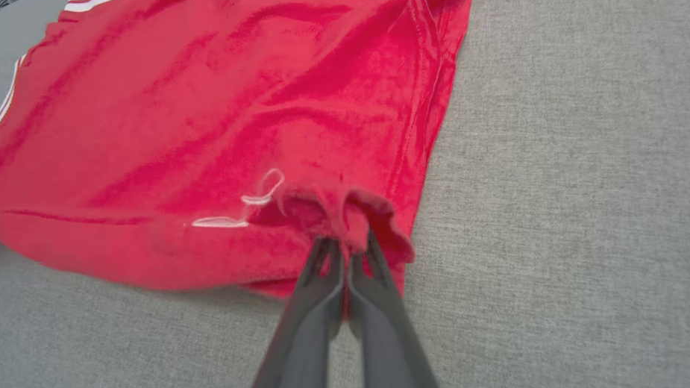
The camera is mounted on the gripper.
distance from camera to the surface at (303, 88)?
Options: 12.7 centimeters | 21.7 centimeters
21.7 centimeters
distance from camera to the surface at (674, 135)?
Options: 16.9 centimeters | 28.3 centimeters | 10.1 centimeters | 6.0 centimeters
16.9 centimeters
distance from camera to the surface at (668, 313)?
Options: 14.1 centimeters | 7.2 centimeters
14.1 centimeters
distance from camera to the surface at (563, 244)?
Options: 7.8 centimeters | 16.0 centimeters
16.0 centimeters
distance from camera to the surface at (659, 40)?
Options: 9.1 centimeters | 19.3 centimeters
19.3 centimeters
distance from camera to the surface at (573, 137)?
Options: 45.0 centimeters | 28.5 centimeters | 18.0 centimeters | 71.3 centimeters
18.0 centimeters
